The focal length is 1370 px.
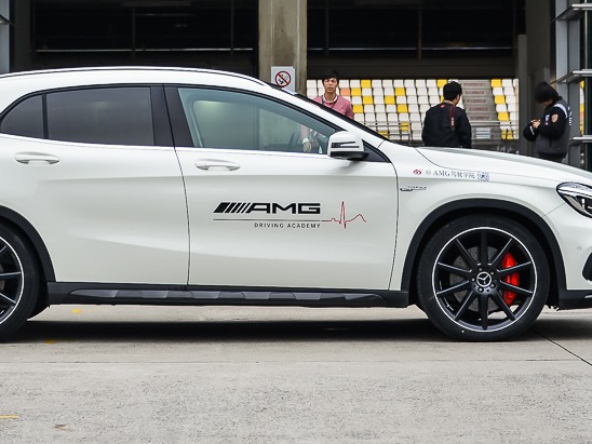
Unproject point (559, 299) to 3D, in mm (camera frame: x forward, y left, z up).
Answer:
(7813, -1485, -438)

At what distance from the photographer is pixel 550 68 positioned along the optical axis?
20.6 metres

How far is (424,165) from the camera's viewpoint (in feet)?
25.6

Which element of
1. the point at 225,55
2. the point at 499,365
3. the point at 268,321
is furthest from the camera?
the point at 225,55

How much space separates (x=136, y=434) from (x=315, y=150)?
2891mm

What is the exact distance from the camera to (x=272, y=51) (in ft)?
60.2

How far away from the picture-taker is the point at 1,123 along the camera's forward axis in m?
7.93

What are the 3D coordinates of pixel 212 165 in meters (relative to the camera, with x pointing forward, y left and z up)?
(7.76, 0.48, 0.32)

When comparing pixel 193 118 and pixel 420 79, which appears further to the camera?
pixel 420 79

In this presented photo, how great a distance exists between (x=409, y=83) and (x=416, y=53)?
0.72 m

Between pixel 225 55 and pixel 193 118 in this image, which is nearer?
pixel 193 118

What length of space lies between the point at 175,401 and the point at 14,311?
2032 millimetres

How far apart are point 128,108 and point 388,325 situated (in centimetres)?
222

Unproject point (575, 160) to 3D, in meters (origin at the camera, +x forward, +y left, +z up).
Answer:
(18.50, -3.75, 0.83)

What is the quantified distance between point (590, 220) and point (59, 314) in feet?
12.2

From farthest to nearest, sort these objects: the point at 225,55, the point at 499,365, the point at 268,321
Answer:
the point at 225,55 > the point at 268,321 > the point at 499,365

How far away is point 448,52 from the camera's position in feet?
80.4

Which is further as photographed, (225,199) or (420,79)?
(420,79)

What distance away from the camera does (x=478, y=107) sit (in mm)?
23359

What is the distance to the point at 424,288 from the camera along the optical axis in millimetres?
7774

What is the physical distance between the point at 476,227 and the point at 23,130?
8.79 ft

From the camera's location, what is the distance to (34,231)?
25.4 feet

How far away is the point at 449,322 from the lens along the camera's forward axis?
7812 millimetres
